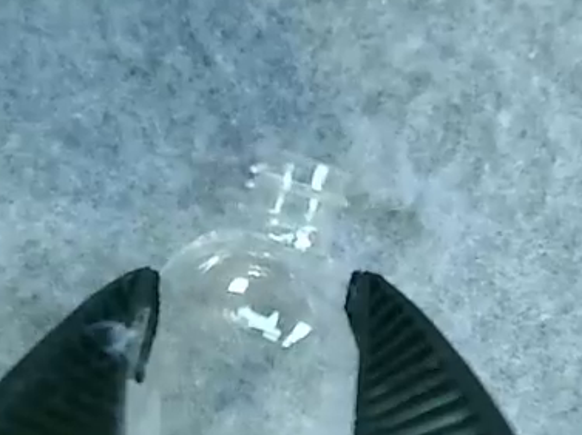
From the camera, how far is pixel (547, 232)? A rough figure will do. About 145 mm.
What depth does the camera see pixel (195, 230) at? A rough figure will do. That's 138 mm.
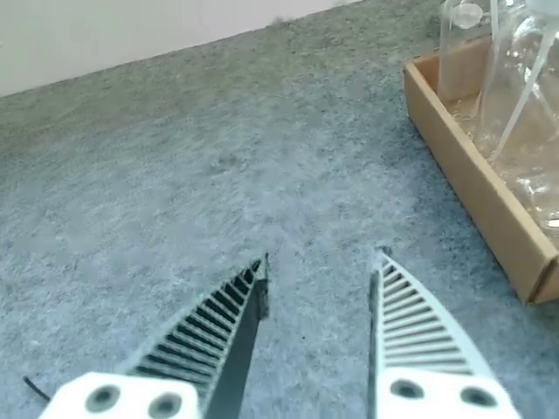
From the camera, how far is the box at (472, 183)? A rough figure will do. About 192 mm.
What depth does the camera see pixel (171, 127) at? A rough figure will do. That's 344 mm.
